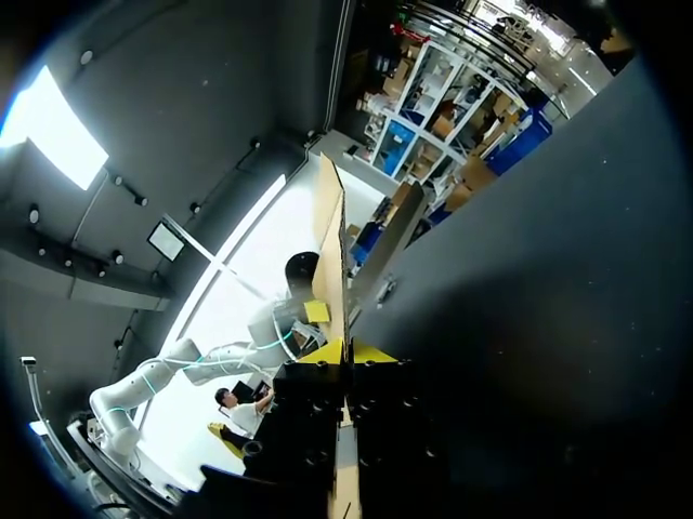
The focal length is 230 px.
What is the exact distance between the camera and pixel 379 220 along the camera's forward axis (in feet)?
11.534

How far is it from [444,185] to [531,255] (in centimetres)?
311.6

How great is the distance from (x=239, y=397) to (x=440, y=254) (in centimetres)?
343.2

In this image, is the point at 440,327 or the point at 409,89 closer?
the point at 440,327

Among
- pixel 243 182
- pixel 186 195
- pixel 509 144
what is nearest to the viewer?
pixel 509 144

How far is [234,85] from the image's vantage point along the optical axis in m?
2.034

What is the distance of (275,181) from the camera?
3304mm

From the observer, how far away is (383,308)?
570mm

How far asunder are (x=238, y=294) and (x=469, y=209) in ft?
11.276

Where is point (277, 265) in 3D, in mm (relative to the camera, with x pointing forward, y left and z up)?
(3413, 1102, -86)

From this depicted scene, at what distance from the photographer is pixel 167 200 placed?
2.341 m

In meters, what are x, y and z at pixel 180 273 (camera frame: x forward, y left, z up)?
(2.989, 2.761, -0.216)

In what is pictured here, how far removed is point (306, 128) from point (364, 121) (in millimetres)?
1020

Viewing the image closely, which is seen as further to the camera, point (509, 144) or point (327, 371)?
point (509, 144)

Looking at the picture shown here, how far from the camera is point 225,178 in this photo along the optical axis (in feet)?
10.843

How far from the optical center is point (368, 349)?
10.4cm

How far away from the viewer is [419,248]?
24.05 inches

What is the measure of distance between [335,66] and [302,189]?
217.4 centimetres

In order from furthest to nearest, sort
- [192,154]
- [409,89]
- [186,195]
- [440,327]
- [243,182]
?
[243,182] → [186,195] → [192,154] → [409,89] → [440,327]

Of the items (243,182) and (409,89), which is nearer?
(409,89)

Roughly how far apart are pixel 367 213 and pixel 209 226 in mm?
2653

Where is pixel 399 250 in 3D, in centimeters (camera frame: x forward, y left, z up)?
(214.4, -47.6, 9.1)

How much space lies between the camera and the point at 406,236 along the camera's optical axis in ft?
7.207
